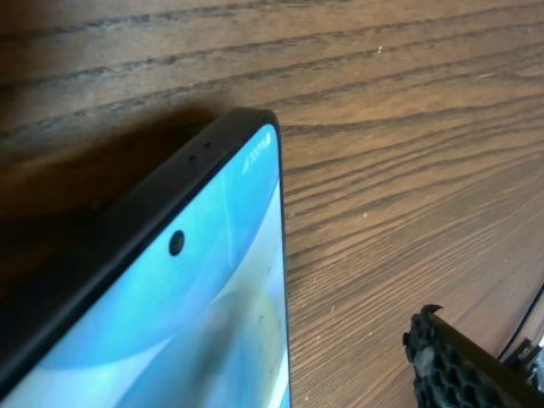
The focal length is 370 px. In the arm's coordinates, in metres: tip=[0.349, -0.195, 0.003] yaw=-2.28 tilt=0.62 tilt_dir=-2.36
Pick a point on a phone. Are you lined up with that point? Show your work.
Phone: at (154, 332)
Where the gripper would land, going straight down: (269, 333)
Gap right in the image ≈ -0.030 m
Gap up in the image ≈ 0.029 m
Image right, in the arm's axes = (cos(yaw), sin(yaw)) = (cos(-2.28), sin(-2.28)) = (-0.651, -0.759)
Image up, in the arm's axes = (-sin(yaw), cos(yaw)) = (0.759, -0.651)
Move = gap right × image right + gap up × image up = -0.030 × (-0.651, -0.759) + 0.029 × (0.759, -0.651) = (0.042, 0.004) m
New position = tip + move = (0.349, -0.195) + (0.042, 0.004) = (0.391, -0.191) m
Length of the move = √(0.042² + 0.004²) = 0.042 m
Lined up (within 0.02 m)? 0.042 ≥ 0.02, so no
